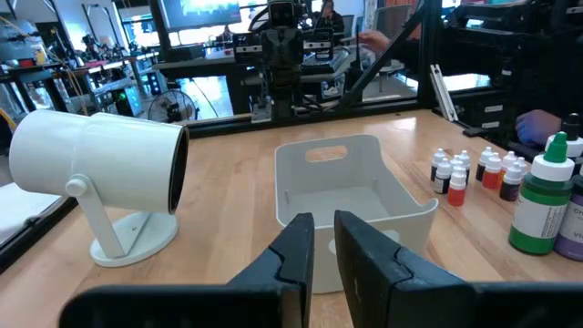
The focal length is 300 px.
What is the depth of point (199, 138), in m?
0.737
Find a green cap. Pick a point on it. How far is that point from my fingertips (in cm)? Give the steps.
Where the fingertips would meet: pixel (321, 219), depth ≈ 11.0 cm
Green cap: pixel (556, 156), depth ≈ 24.6 cm
Ahead = object depth - fingertip depth = 24.6 - 11.0 = 13.6 cm
Right of the fingertips ≈ 21.1 cm
Down from the fingertips ≈ -2.8 cm
Total distance = √(ahead² + right² + down²) = √(13.6² + 21.1² + (-2.8)²) = 25.3 cm
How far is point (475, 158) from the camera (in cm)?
47.4
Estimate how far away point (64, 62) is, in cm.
380.0
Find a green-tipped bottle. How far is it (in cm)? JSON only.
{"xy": [547, 185], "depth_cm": 25.2}
